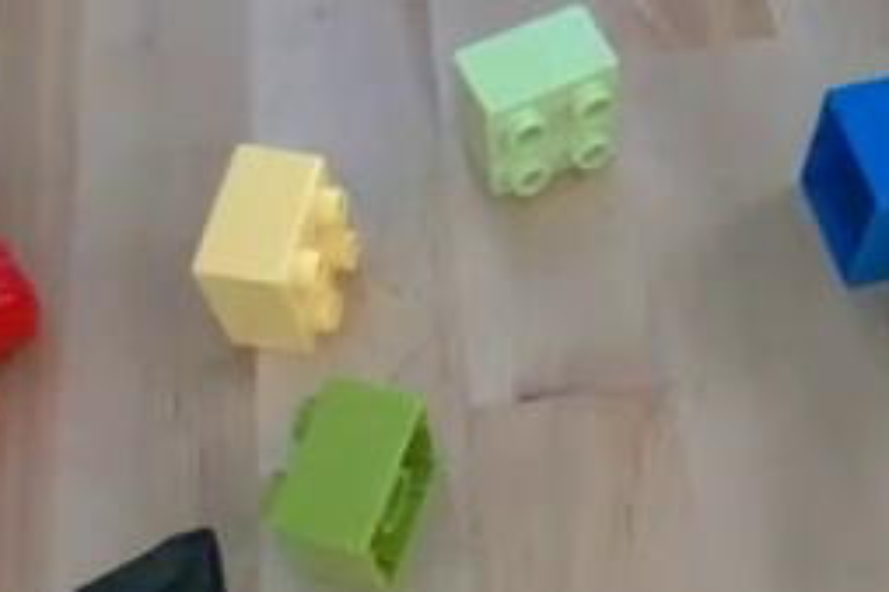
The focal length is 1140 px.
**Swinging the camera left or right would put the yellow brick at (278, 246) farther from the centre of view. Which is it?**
right

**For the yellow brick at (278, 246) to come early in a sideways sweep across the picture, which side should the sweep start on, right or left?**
left

